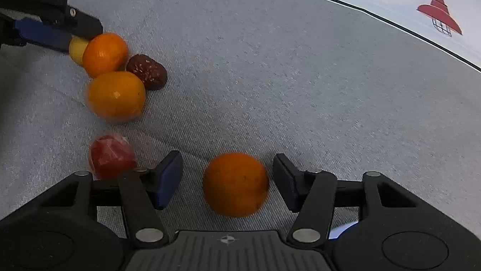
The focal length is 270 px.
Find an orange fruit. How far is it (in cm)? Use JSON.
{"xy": [235, 180], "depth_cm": 13.8}
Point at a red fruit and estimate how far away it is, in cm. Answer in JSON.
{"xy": [111, 154], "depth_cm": 14.3}
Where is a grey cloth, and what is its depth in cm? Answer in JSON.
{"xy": [271, 67], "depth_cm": 21.1}
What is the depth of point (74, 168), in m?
0.16
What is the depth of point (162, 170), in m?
0.11
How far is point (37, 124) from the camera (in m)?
0.17
